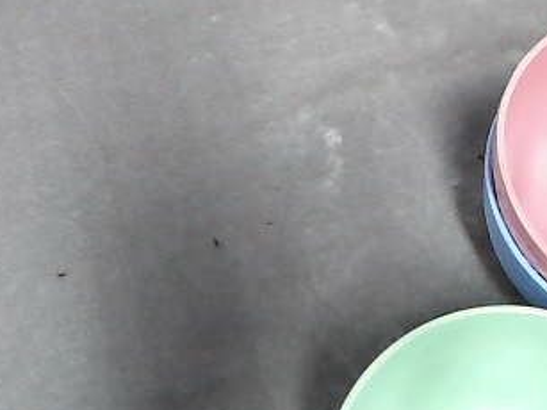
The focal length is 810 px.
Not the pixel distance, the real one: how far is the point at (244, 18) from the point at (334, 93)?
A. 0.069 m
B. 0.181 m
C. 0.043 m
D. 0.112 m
A
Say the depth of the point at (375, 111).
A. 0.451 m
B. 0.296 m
A
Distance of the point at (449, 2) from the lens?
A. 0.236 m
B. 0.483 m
B
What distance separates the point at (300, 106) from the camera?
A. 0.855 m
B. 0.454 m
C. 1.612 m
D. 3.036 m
B
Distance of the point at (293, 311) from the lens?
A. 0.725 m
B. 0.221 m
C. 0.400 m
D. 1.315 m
C
